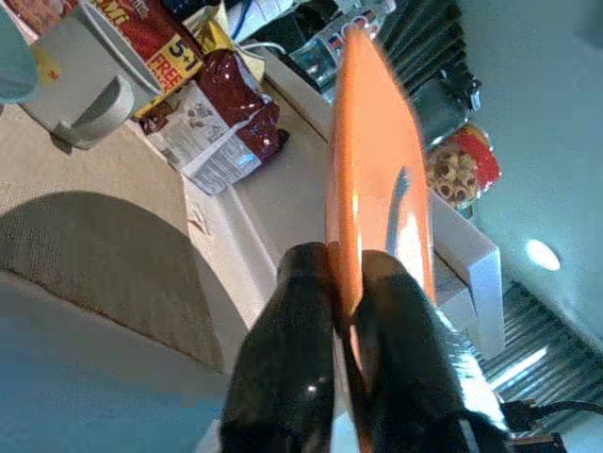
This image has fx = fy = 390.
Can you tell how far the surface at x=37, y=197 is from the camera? 21.6 cm
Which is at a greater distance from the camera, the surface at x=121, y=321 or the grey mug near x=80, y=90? The grey mug near x=80, y=90
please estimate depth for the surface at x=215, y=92 50.6 cm
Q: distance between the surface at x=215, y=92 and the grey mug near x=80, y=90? 25.2 cm
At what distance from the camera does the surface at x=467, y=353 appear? 6.5 cm
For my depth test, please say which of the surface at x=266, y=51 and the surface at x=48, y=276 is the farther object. The surface at x=266, y=51
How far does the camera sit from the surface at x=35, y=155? 24.2 cm
